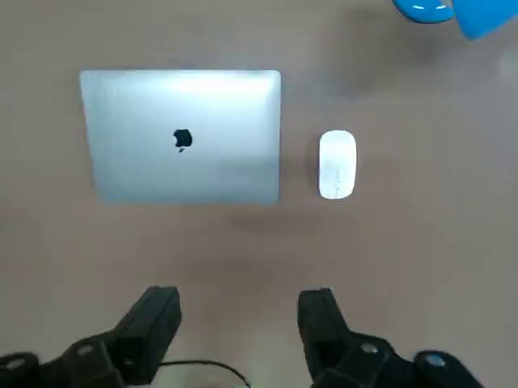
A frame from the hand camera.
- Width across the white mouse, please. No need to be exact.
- Approx. 62 millimetres.
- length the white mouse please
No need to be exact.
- Approx. 112 millimetres.
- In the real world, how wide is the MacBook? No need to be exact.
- Approx. 209 millimetres.
